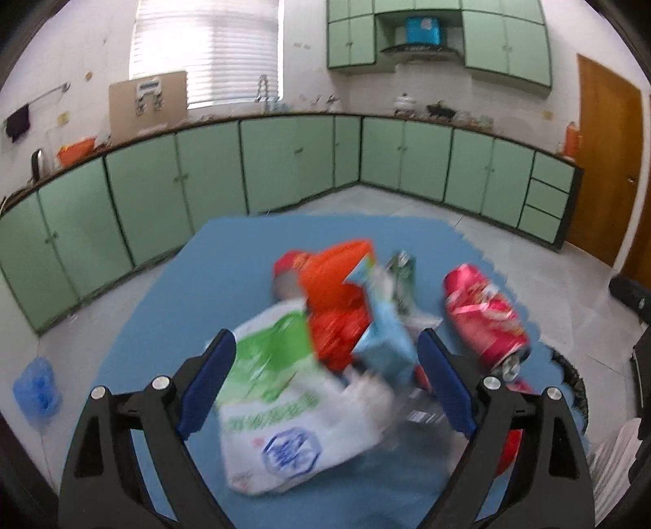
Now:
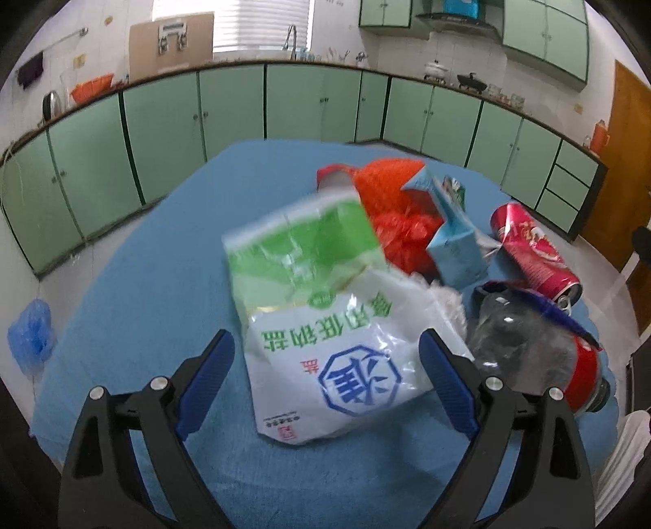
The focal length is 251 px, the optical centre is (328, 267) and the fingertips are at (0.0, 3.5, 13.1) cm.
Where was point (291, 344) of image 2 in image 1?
[247, 427]
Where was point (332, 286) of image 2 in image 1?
[277, 386]
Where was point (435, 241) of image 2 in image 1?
[362, 341]
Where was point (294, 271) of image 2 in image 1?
[251, 373]
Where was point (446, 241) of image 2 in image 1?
[367, 344]
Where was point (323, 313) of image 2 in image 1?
[270, 406]
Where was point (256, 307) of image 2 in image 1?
[225, 400]
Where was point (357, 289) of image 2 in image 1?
[295, 388]
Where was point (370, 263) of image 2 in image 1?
[302, 368]
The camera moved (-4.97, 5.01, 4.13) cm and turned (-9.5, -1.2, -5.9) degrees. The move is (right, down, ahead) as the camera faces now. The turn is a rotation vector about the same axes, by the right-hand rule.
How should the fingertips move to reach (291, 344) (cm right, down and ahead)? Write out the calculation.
In image 1: (247, 427)
Lens distortion: too large to triangulate
Depth by eye ~ 12.4 cm
Right of the camera ~ -1.9 cm
Down from the camera ~ 4.0 cm
From the fingertips = (right, down, depth) - fingertips = (-1.9, 4.0, 12.4) - (0.0, 3.5, 13.1) = (-1.9, 0.5, -0.7) cm
Between the fingers? yes
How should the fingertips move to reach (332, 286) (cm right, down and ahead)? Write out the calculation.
In image 1: (277, 386)
Lens distortion: too large to triangulate
Depth by eye ~ 15.3 cm
Right of the camera = (x - centre x) * depth / focal length = (332 - 328) * 15.3 / 251 = 0.2 cm
Down from the camera = (y - centre y) * depth / focal length = (286 - 267) * 15.3 / 251 = 1.2 cm
From the fingertips = (right, down, depth) - fingertips = (0.2, 1.2, 15.3) - (0.0, 3.5, 13.1) = (0.2, -2.3, 2.2) cm
Between the fingers? no
